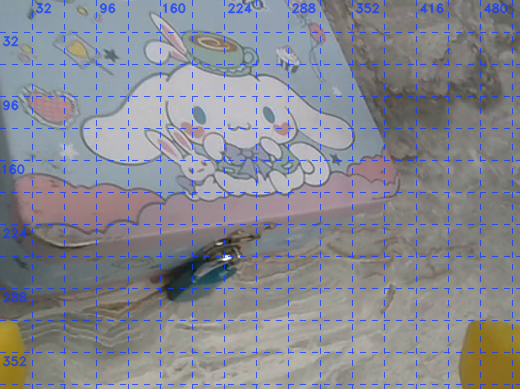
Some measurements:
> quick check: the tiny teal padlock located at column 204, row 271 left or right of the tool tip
Left
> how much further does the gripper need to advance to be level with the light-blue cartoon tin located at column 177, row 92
Roughly 4.7 inches
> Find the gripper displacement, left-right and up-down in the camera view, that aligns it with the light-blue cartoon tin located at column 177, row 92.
Left 0.9 inches / up 0.3 inches
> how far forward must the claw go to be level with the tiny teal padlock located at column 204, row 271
Roughly 4.2 inches
